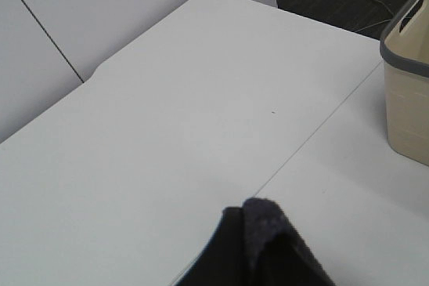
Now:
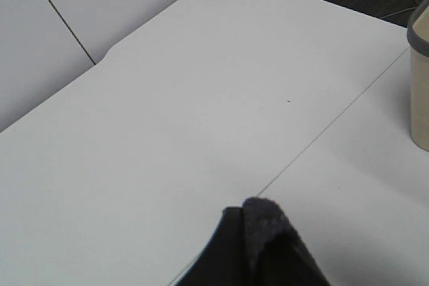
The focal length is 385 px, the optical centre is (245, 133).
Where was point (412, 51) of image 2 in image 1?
[385, 64]
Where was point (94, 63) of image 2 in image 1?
[82, 81]
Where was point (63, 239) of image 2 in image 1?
[58, 253]
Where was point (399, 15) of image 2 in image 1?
[375, 27]
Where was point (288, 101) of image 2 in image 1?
[273, 112]
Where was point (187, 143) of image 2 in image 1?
[177, 156]
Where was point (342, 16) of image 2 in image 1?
[321, 31]
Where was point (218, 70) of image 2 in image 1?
[204, 85]
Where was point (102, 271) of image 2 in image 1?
[98, 283]
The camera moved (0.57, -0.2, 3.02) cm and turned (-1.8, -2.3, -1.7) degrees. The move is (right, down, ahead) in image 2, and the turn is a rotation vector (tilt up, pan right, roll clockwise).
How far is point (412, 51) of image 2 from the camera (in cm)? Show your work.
In image 1: (385, 64)
Lens distortion: small
Corrected for the turn = (385, 64) rotated by (1.8, 2.3, 1.7) degrees = (406, 55)
Parallax in x = 406 - 412 = -6 px, too small to triangulate
Depth by eye: about 45.7 cm
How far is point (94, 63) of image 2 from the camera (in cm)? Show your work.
In image 1: (82, 81)
Lens distortion: small
Corrected for the turn = (82, 81) rotated by (1.8, 2.3, 1.7) degrees = (101, 65)
Parallax in x = 101 - 94 = 7 px, too small to triangulate
Depth by eye: about 95.9 cm
